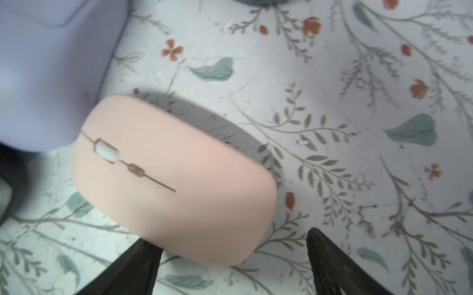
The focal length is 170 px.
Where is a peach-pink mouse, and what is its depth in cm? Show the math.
Location: (170, 181)
Edges: (79, 135), (264, 233)
Apparent size = √((264 − 79)² + (233 − 135)²) = 209 px
Actual size ≈ 10.6 cm
Depth = focal length × actual size / apparent size = 170 × 10.6 / 209 = 8.6 cm
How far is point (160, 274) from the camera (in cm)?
10.0
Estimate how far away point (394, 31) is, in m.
0.106
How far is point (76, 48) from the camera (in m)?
0.079
